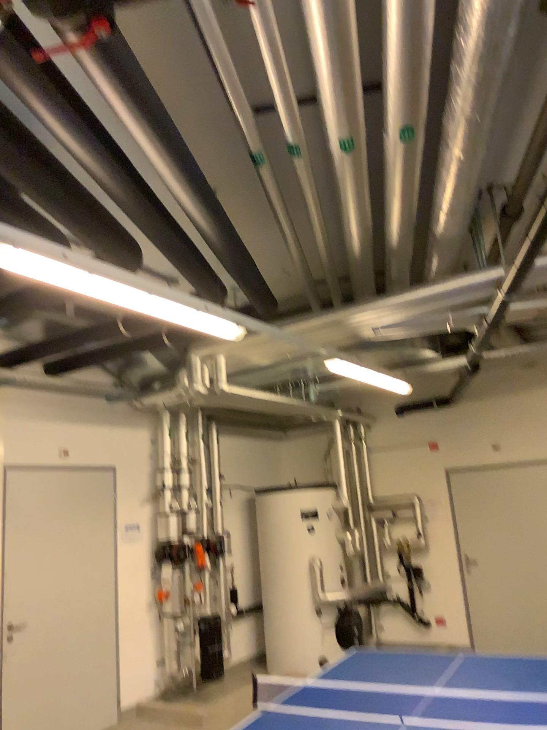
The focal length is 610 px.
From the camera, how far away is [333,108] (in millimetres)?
2508

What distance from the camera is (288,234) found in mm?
3764

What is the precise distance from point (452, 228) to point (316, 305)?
1.31 metres

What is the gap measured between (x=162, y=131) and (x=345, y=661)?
130 inches

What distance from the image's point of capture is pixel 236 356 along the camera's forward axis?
16.3ft

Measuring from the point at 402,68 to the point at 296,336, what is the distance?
269 cm

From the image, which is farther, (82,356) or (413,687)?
(82,356)

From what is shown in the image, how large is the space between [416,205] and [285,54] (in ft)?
4.76

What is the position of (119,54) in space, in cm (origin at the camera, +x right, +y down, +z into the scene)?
(-50, -99, 198)

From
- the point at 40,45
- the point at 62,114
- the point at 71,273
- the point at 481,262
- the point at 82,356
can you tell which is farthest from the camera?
the point at 82,356

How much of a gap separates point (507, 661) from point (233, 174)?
9.77 feet

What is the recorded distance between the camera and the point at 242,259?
3.37m

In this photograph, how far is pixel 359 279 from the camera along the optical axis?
14.6 feet

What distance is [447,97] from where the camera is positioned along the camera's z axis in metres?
2.58

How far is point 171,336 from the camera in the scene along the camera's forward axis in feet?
15.0

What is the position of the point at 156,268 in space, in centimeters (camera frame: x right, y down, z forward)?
(-58, -45, 305)

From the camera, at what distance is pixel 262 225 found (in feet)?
13.3

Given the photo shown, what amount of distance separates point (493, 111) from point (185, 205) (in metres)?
1.66

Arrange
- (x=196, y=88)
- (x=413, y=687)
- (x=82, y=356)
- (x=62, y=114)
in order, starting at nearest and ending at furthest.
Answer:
(x=62, y=114) → (x=196, y=88) → (x=413, y=687) → (x=82, y=356)

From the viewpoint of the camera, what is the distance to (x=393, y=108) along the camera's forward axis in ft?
8.27

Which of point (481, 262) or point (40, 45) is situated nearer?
point (40, 45)

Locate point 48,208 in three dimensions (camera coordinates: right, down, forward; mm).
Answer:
(-940, -625, 2549)
